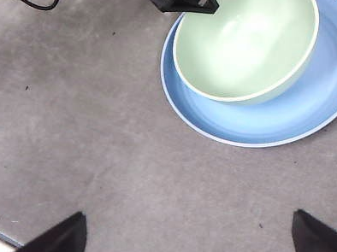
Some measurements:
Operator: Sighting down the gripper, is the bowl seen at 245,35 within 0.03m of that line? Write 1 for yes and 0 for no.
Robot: 0
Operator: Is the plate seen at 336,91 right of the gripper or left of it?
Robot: right
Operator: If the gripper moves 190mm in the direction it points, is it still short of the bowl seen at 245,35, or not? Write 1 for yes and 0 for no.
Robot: 1
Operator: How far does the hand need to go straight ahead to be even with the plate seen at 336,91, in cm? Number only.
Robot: 25.2
